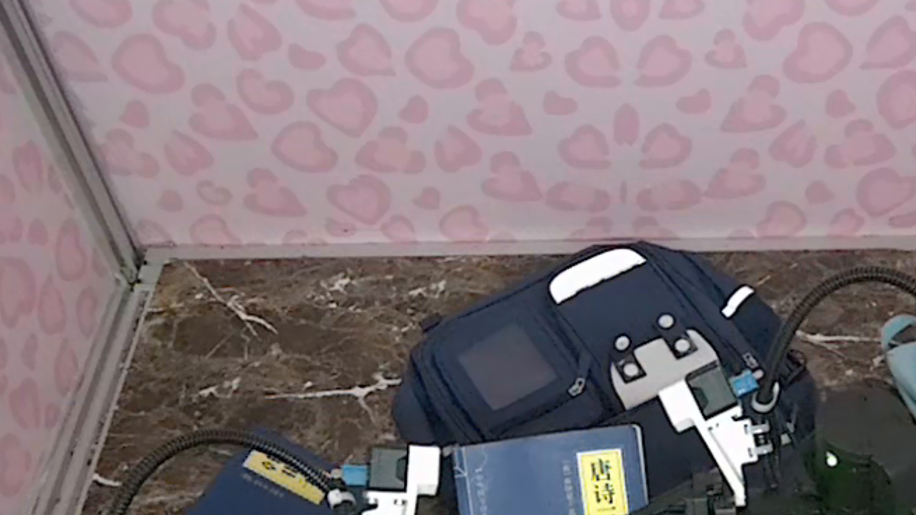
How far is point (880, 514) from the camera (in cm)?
63.9
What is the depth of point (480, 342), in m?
1.077
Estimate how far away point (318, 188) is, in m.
1.202
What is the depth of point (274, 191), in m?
1.212
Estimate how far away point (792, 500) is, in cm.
68.5
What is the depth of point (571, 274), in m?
1.115
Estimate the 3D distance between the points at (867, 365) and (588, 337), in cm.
30.5
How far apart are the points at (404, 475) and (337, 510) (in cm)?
4.8
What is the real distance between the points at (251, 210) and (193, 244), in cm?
9.6
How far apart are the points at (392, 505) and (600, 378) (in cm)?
40.2
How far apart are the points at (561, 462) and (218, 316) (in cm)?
61.5
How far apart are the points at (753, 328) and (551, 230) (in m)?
0.289
